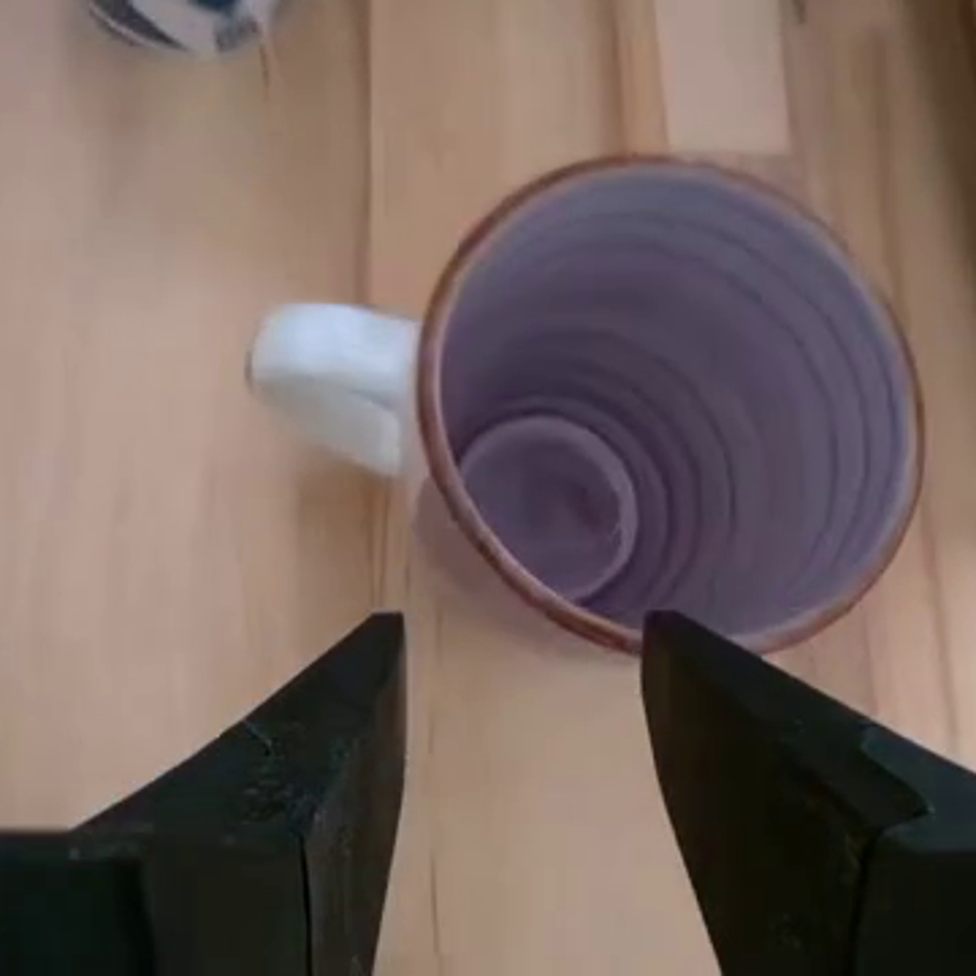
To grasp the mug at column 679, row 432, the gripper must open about 83 mm.
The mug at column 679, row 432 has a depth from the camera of 209 mm.
